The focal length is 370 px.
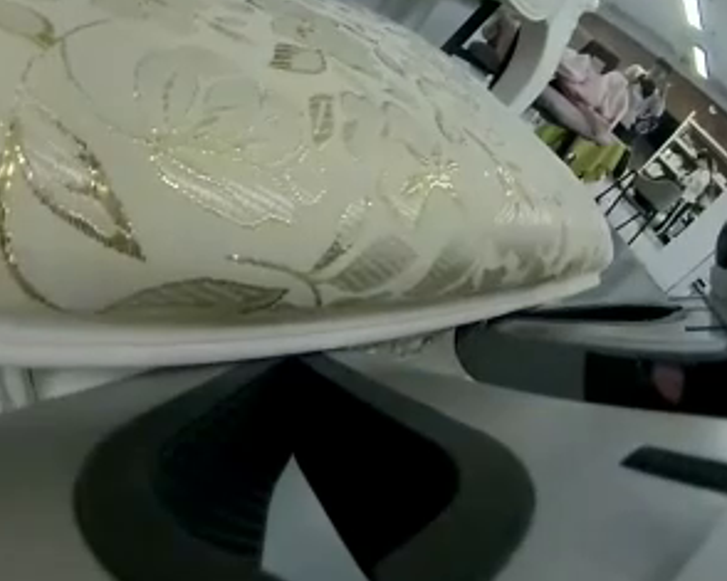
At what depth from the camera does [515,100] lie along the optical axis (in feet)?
1.931

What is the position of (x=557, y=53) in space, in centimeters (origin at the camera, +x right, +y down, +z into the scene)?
(35.2, -37.4, 53.3)

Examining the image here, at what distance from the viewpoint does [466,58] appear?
2.566 ft

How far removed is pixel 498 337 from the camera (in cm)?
15.4

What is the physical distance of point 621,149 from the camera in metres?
2.626

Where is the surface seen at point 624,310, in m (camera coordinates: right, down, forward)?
(0.118, 0.015, 0.165)

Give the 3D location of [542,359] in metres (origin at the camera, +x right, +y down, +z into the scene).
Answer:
(0.062, 0.026, 0.134)

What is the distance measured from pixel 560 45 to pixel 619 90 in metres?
0.242

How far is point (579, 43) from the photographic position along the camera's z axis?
2.881ft

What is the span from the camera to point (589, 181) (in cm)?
284.3

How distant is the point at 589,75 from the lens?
2.199 feet

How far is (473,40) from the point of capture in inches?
29.71

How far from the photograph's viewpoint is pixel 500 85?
23.42 inches
